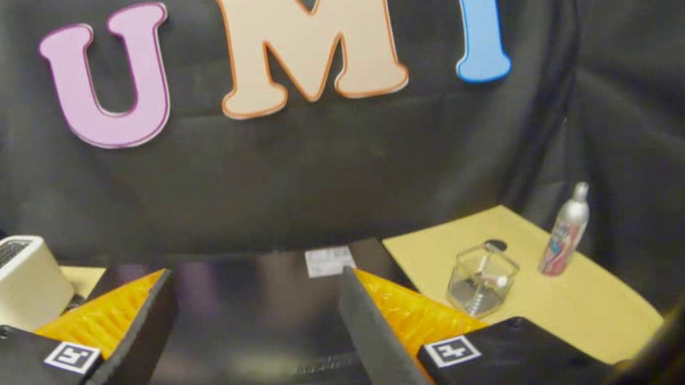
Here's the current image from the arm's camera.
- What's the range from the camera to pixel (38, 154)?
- Looks like 18.5 inches.
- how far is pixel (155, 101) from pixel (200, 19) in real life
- Approximately 7.4 inches.
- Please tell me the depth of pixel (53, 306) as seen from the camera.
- Somewhere near 14.3 inches.
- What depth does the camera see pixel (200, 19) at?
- Approximately 17.2 inches.
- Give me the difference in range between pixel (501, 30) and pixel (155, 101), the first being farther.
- Something like 3.5 inches.
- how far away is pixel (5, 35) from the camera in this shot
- The depth is 12.9 inches.
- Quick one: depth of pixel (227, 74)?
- It's 19.4 inches away.
